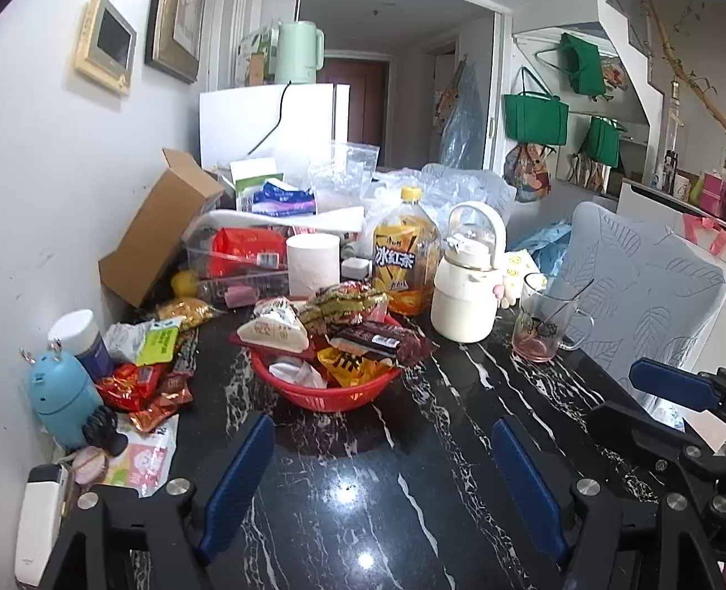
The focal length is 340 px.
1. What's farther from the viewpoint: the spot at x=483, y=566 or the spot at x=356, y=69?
spot at x=356, y=69
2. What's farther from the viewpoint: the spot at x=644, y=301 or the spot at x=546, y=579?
spot at x=644, y=301
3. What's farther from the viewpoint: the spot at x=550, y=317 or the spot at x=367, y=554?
spot at x=550, y=317
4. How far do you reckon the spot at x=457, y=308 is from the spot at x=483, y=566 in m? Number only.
0.324
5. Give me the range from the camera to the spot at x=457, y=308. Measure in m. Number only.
0.452
